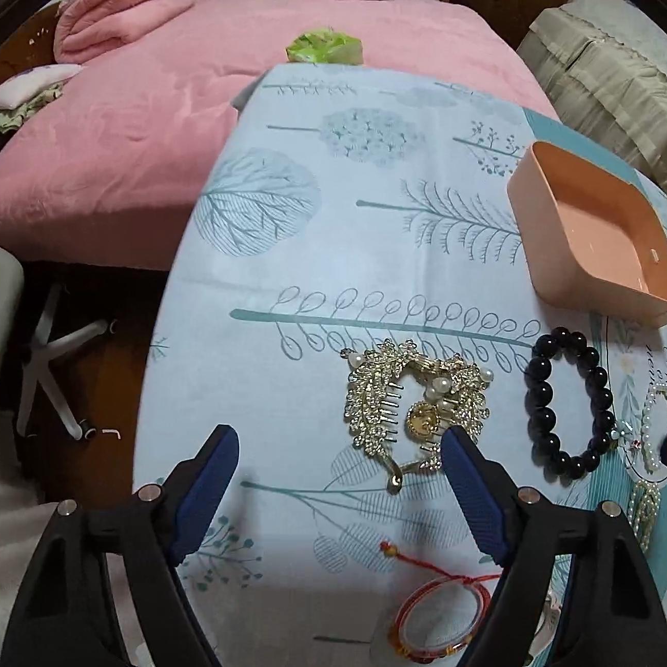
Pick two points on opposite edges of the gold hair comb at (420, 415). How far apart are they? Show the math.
Real size ≈ 7.0 cm
Endpoints: (415, 343), (424, 473)
Size in the image = sqrt((424 - 415)^2 + (473 - 343)^2) = 130 px
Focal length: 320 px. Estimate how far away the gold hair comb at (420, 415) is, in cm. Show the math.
Depth = focal length * real size / size in the image = 320 * 7.0 / 130 = 17.2 cm
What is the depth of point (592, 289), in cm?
14.8
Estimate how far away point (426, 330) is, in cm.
17.1
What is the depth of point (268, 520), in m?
0.142
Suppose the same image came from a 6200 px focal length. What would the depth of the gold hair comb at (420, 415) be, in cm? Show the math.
Depth = focal length * real size / size in the image = 6200 * 7.0 / 130 = 333.8 cm
